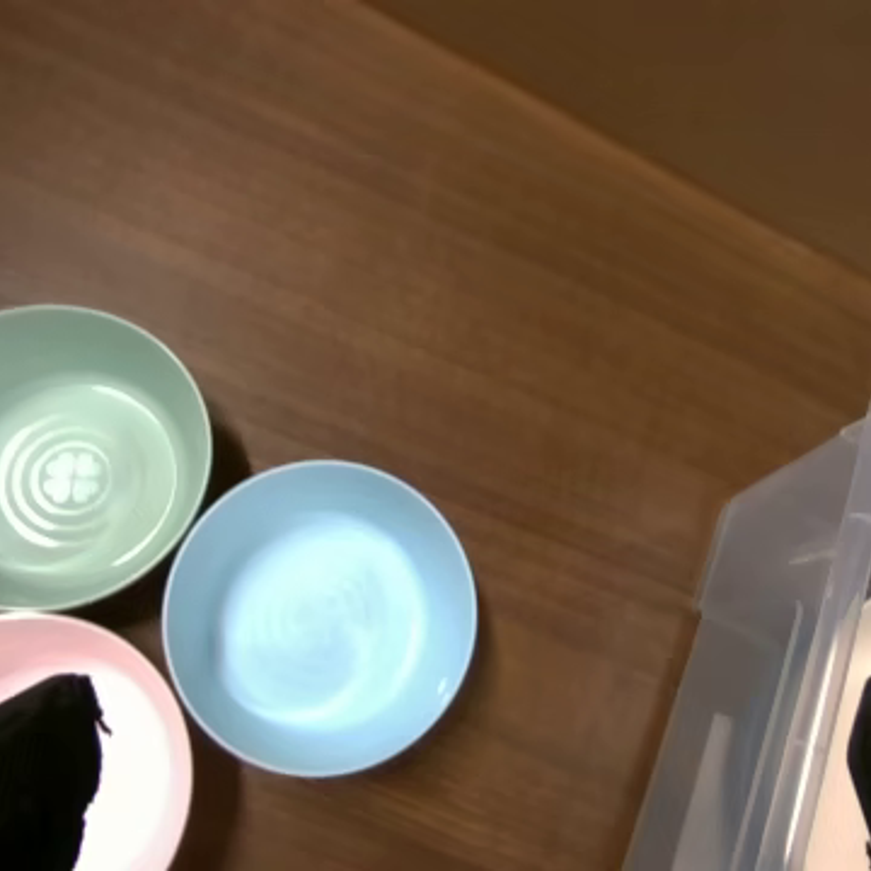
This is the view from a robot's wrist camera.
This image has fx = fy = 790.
To reach the green bowl at (37, 453), which vertical direction in the picture must the light blue bowl at (320, 615) travel?
=> Up.
Going by the image alone, is the light blue bowl at (320, 615) on the right or the left of the green bowl at (37, 453)?
=> Right.
Is the light blue bowl at (320, 615) broader than 0.06 m? True or false?
=> True.
